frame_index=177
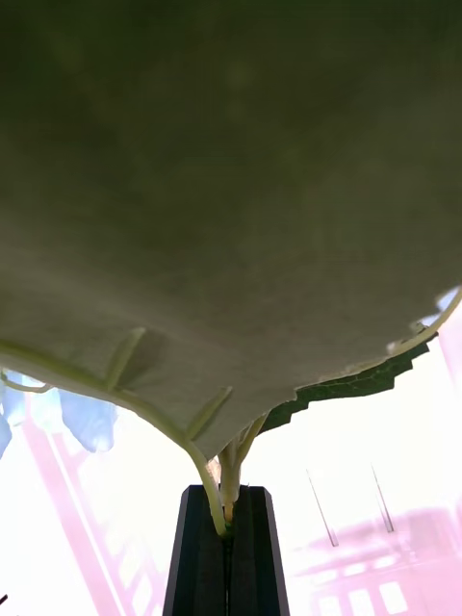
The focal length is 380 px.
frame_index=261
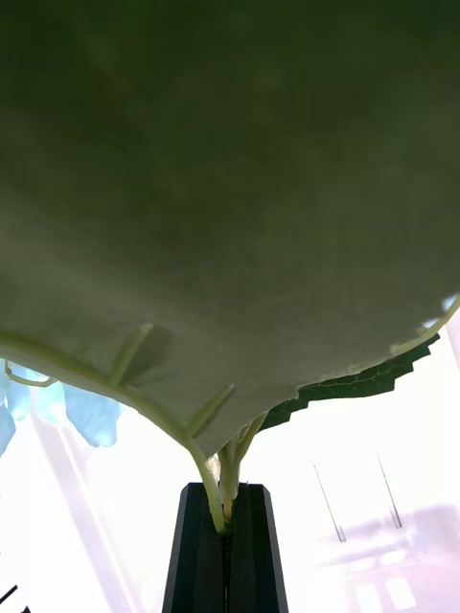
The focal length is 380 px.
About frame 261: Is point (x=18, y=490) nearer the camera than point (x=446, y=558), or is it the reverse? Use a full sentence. Depth-wise, of point (x=18, y=490) and point (x=446, y=558), the nearer is point (x=446, y=558).
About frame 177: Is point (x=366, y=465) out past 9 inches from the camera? yes
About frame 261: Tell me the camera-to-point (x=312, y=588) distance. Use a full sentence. Along the camera's viewing axis, point (x=312, y=588) is 12.3 inches out.
